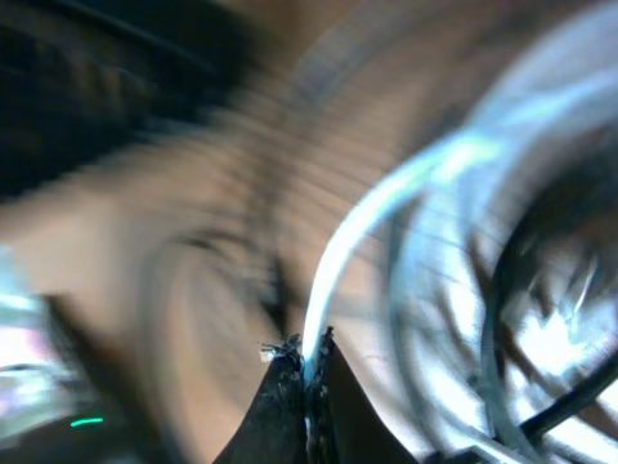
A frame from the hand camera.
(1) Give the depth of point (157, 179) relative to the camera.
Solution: Around 0.28 meters.
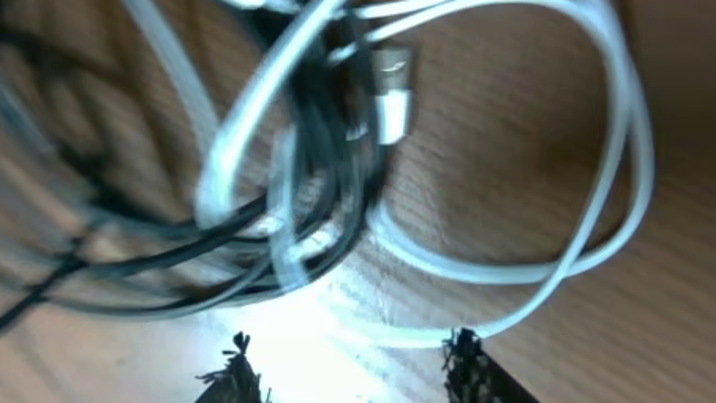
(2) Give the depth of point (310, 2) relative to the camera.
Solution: Around 0.15 meters.
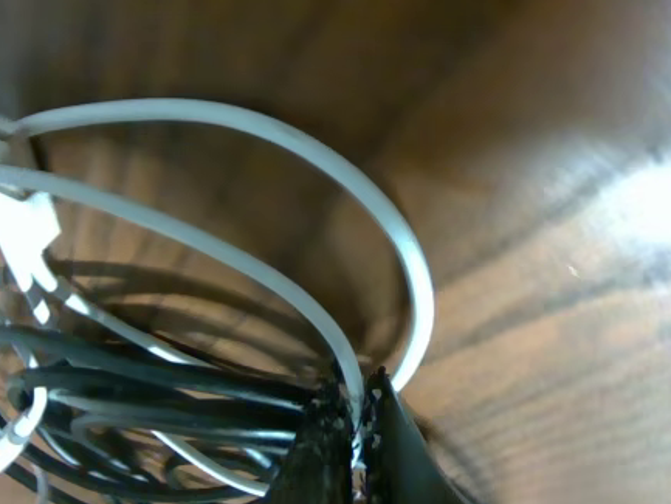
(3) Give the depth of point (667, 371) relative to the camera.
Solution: Around 0.08 meters.
